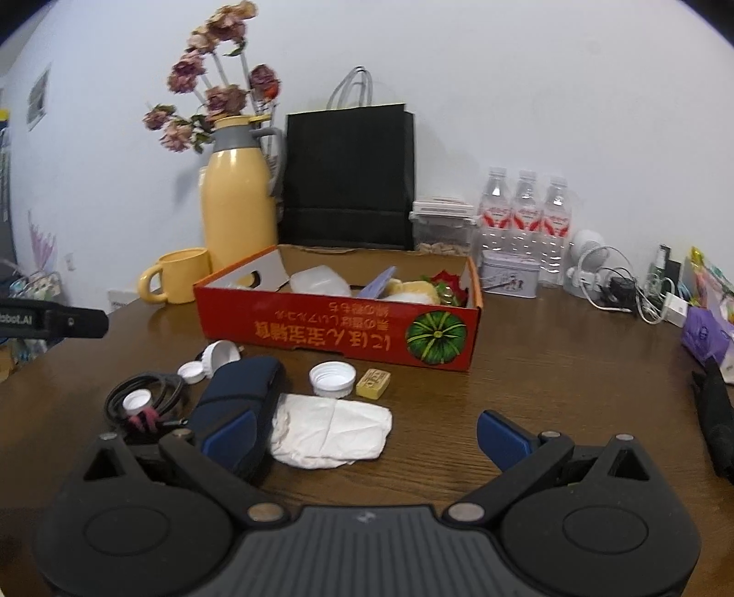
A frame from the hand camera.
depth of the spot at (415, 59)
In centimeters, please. 54.2 centimeters
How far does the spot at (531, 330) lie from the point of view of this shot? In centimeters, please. 43.7 centimeters
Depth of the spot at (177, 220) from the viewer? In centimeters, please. 88.2 centimeters
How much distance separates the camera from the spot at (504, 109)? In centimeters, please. 54.1 centimeters
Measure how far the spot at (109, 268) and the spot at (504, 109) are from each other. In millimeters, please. 1439 millimeters
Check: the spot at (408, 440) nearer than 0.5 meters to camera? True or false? True
